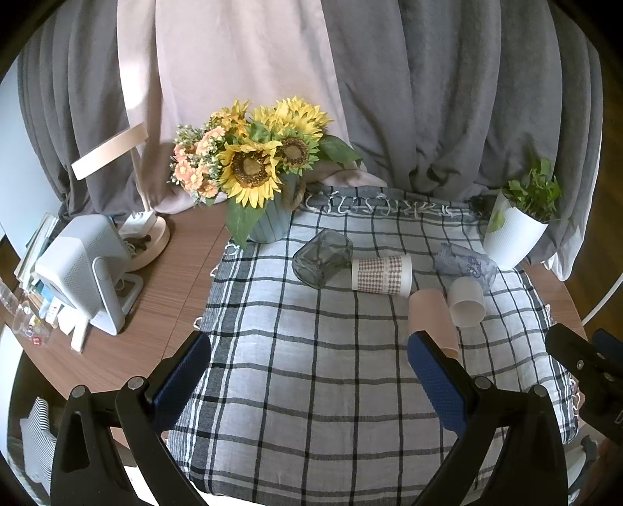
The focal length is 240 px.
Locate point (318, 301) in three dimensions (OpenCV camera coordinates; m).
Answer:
(0.015, 0.059, 0.382)

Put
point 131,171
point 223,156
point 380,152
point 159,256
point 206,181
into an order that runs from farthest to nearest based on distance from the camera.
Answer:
point 131,171 > point 380,152 > point 159,256 > point 206,181 > point 223,156

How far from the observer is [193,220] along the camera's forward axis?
56.1 cm

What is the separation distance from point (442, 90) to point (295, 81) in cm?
30.1

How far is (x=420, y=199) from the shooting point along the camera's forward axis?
1.746 feet

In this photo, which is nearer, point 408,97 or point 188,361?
point 188,361

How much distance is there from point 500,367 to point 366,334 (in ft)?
0.817

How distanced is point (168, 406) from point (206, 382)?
0.269m

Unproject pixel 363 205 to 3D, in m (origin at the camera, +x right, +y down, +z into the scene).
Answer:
(0.128, -0.140, 0.545)

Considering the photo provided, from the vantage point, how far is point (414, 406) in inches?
10.14

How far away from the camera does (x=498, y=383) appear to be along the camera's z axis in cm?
25.4

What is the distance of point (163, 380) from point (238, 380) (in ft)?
0.848

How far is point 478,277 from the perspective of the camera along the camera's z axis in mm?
352

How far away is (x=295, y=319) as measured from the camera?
14.12 inches

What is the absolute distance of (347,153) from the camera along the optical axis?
428 millimetres

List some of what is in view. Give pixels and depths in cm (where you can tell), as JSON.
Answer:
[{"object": "pink cup", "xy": [432, 317], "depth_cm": 28.4}, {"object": "wooden table", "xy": [175, 280], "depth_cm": 42.2}, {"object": "white appliance", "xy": [86, 269]}]

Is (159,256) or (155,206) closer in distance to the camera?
(159,256)

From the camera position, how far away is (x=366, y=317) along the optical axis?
358mm
